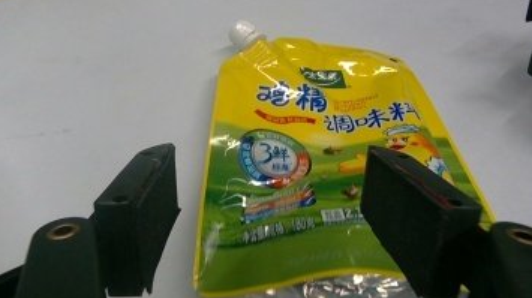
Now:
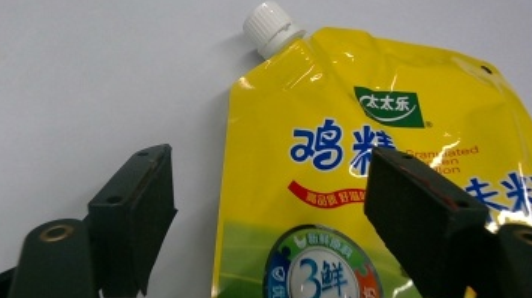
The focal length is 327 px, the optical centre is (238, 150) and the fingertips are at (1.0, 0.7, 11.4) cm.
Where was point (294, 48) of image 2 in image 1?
[259, 45]
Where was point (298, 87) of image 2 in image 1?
[262, 66]
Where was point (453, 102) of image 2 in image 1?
[366, 75]
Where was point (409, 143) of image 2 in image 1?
[336, 95]
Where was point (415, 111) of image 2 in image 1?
[340, 80]
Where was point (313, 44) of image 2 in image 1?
[274, 45]
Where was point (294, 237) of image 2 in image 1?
[256, 133]
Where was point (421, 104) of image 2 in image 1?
[345, 76]
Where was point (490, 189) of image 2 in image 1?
[381, 112]
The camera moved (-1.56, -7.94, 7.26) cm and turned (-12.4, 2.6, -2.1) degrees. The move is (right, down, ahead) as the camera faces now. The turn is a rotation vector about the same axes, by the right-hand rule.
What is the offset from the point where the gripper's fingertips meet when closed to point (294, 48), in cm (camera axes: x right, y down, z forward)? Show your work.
In image 1: (259, 45)
Lens distortion: small
With the camera's turn undone = (259, 45) rotated by (12.4, -2.6, 2.1) degrees = (251, -39)
Shift in y = -39 - 48 = -87 px
Pixels from centre = -39 - 150 = -189 px
Depth = (focal length · move down - pixels from centre · move ahead) / shift = (327 · (-7.94) - (-189) · 7.26) / (-87) = (-2596.38 - (-1372.14)) / (-87) = -1224.24 / (-87) = 14.1 cm
Right of the camera = (x - centre x) · depth / focal length = (294 - 238) · 14.1 / 327 = 2.4 cm
Down from the camera = (y - centre y) · depth / focal length = (48 - 150) · 14.1 / 327 = -4.4 cm
Offset = (right, down, depth) - fingertips = (2.4, -4.4, 14.1) - (1.0, 0.7, 11.4) = (1.4, -5.1, 2.7) cm
Between the fingers? no
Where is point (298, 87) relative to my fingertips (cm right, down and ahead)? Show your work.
In image 1: (262, 66)
Lens distortion: small
With the camera's turn undone = (262, 66) rotated by (12.4, -2.6, 2.1) degrees = (253, -14)
Shift in y = -14 - 87 = -101 px
Pixels from centre = -14 - 150 = -164 px
Depth = (focal length · move down - pixels from centre · move ahead) / shift = (327 · (-7.94) - (-164) · 7.26) / (-101) = (-2596.38 - (-1190.64)) / (-101) = -1405.74 / (-101) = 13.9 cm
Right of the camera = (x - centre x) · depth / focal length = (298 - 238) · 13.9 / 327 = 2.6 cm
Down from the camera = (y - centre y) · depth / focal length = (87 - 150) · 13.9 / 327 = -2.7 cm
Offset = (right, down, depth) - fingertips = (2.6, -2.7, 13.9) - (1.0, 0.7, 11.4) = (1.6, -3.4, 2.5) cm
Between the fingers? no
